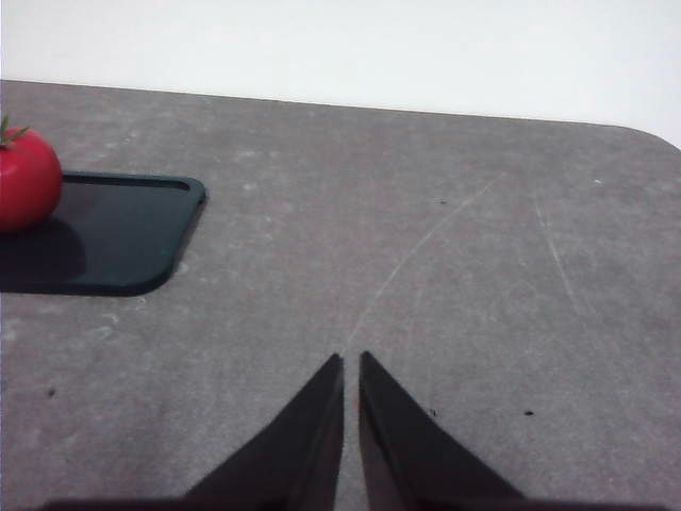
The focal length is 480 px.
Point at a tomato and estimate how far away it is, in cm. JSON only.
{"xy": [29, 162], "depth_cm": 33.2}
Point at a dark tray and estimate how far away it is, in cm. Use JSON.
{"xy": [112, 238], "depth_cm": 35.7}
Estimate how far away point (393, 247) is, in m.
0.389
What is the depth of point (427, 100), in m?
0.688
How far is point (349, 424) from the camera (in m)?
0.245
